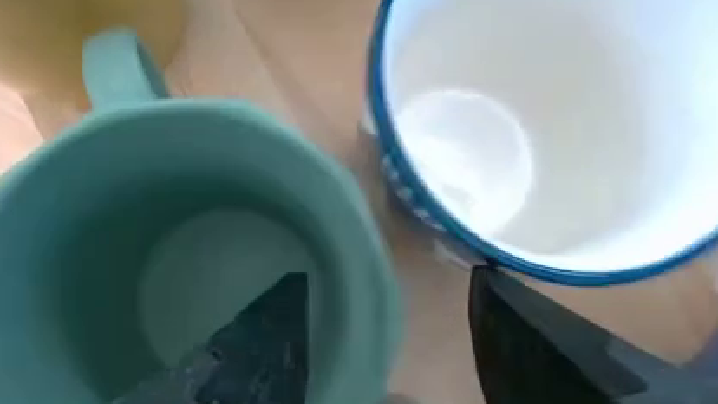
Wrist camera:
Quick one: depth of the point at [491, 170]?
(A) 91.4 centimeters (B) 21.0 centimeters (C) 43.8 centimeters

(B)

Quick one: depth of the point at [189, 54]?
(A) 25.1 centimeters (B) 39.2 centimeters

(A)

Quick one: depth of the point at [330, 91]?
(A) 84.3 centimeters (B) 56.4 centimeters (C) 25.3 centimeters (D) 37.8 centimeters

(C)

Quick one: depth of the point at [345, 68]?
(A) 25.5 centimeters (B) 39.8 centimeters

(A)

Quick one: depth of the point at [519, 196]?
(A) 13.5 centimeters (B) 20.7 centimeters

(B)

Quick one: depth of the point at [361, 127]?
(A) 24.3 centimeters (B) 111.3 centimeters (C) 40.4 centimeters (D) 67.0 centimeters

(A)

